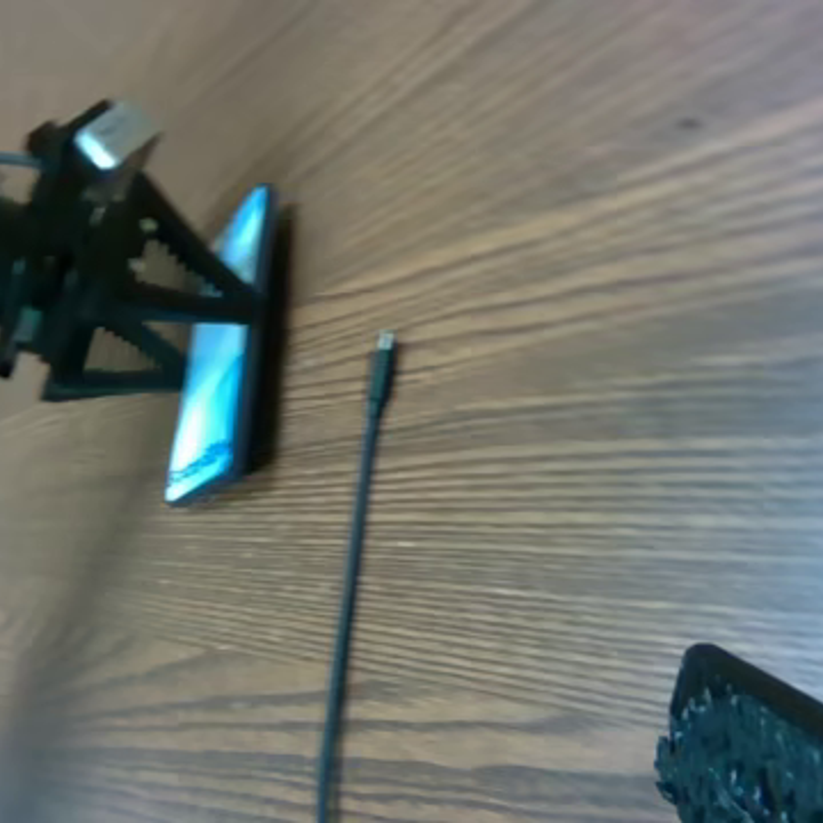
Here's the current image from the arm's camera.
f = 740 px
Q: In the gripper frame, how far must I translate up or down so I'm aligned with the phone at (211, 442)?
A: Shift 0.080 m down.
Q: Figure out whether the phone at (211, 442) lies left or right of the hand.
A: The answer is left.
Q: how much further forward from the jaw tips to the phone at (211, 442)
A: The phone at (211, 442) is 0.221 m ahead.
